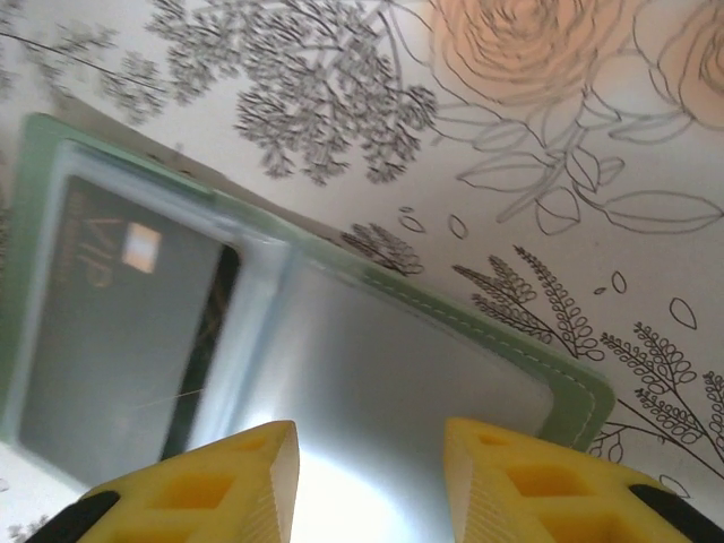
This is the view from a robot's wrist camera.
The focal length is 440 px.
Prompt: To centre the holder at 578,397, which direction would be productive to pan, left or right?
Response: right

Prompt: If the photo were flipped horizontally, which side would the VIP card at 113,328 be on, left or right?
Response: right

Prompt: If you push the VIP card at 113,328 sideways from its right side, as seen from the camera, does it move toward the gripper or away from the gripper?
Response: away from the gripper

